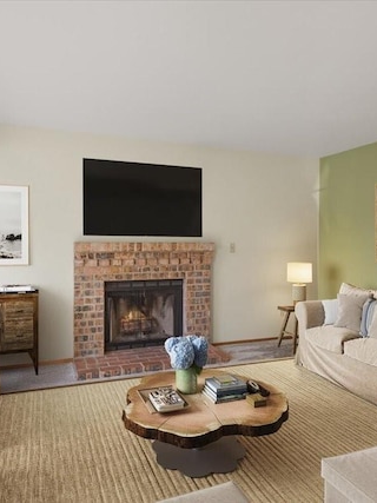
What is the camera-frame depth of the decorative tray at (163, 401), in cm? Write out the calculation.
Opposite edges: (138, 392), (187, 405)
Real size across the line of sight ~ 31.0 cm
Size in pixels = sqrt((187 - 138)**2 + (405 - 392)**2) = 51 px
Focal length ~ 350 px
Distance = focal length * real size / size in pixels = 350 * 31.0 / 51 = 212.7 cm
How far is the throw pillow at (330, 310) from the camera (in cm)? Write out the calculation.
Opposite edges: (330, 299), (331, 324)
Real size across the line of sight ~ 27.5 cm
Size in pixels = sqrt((331 - 330)**2 + (324 - 299)**2) = 25 px
Distance = focal length * real size / size in pixels = 350 * 27.5 / 25 = 385.0 cm
